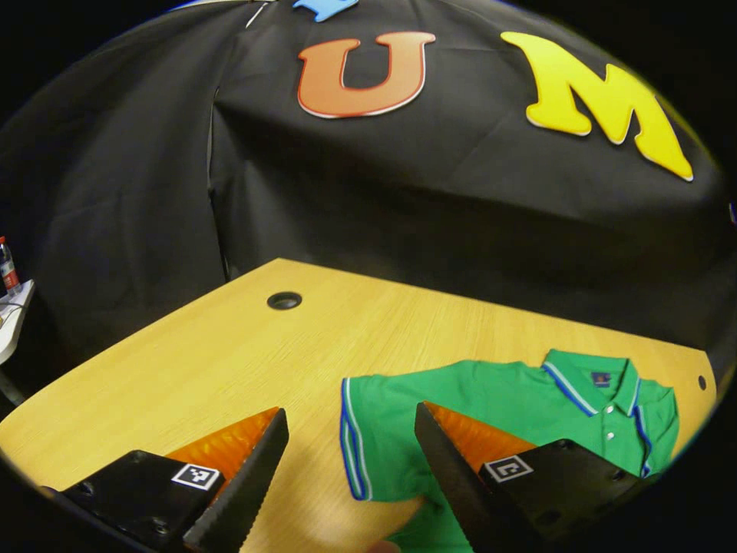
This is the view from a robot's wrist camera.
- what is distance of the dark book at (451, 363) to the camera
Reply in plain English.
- I don't see the dark book anywhere in the frame.
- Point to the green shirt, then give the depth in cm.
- (516, 399), 17.3 cm
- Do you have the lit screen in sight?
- No.
